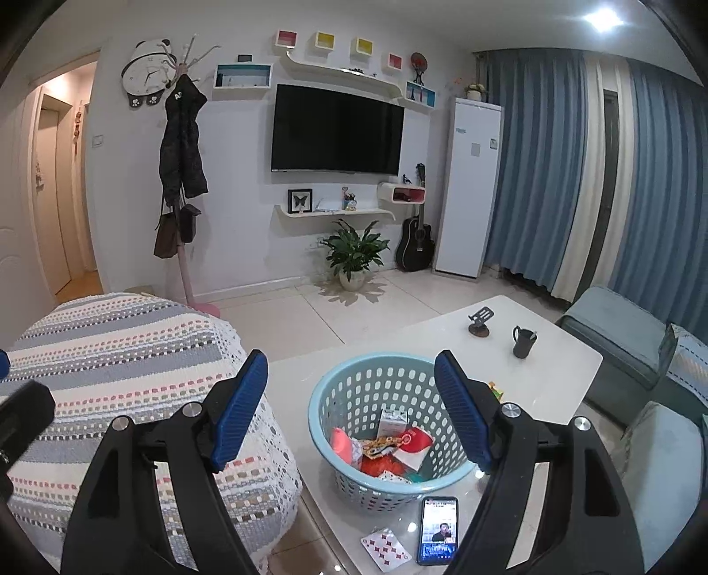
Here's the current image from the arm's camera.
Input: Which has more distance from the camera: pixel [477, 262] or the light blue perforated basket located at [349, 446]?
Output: pixel [477, 262]
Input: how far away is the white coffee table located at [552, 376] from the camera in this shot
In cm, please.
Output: 76.2 centimetres
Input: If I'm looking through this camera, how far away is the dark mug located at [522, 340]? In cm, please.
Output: 84.9 centimetres
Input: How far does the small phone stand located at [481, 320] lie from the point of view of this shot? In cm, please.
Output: 99.2 centimetres
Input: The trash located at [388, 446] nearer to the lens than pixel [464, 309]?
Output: yes
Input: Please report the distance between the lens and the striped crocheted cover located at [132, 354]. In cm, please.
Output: 28.7 centimetres
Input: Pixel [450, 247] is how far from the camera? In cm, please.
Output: 251.4 centimetres
